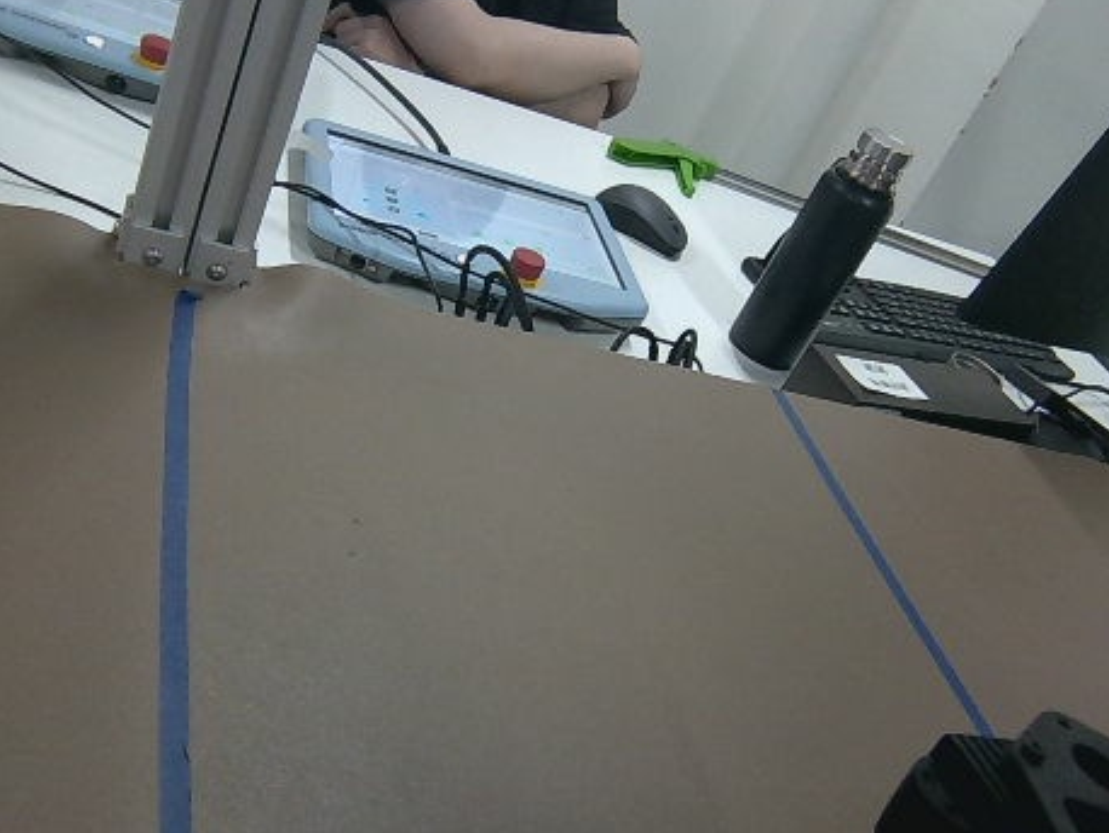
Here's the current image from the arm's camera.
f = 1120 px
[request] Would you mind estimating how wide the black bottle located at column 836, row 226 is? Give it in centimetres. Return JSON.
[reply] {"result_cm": 6.6}
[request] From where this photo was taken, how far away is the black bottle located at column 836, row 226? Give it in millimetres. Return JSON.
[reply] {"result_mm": 981}
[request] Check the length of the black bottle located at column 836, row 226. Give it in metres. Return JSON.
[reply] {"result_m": 0.230}
